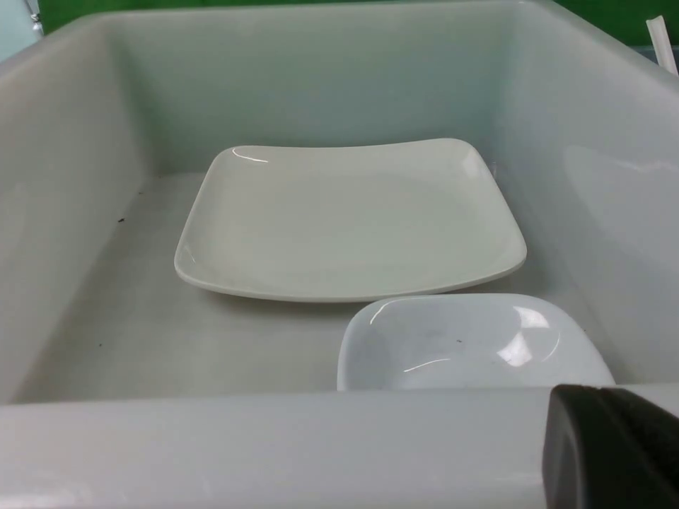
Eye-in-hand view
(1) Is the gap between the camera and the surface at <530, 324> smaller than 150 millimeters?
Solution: No.
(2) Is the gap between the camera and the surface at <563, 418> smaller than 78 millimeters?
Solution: No.
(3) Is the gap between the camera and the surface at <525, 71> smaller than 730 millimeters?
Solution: Yes.
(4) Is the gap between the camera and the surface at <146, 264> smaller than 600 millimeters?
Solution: Yes.
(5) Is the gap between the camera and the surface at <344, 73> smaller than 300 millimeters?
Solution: No.
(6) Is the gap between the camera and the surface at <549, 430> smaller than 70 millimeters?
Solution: No.
